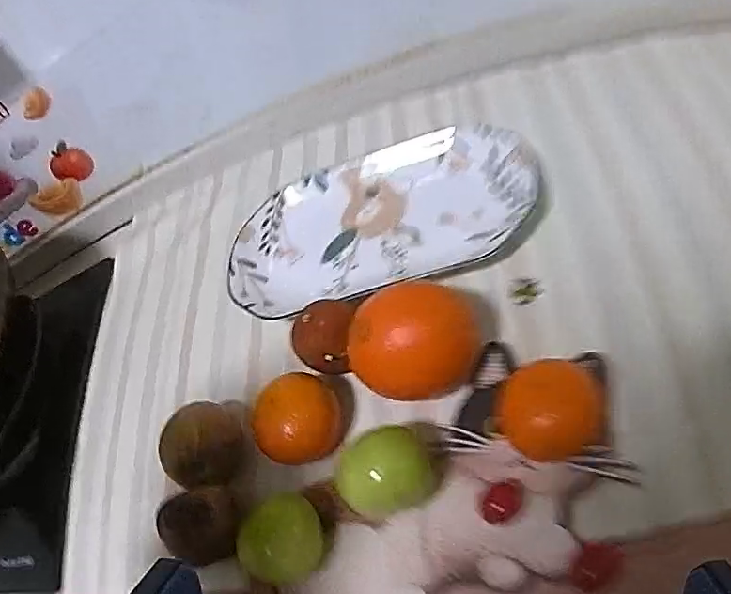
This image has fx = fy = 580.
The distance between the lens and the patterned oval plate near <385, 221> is 50.3 cm.
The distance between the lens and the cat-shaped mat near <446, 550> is 33.2 cm.
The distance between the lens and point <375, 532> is 35.8 cm.
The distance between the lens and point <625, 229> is 41.2 cm.
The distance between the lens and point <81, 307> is 65.1 cm.
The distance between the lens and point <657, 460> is 31.0 cm.
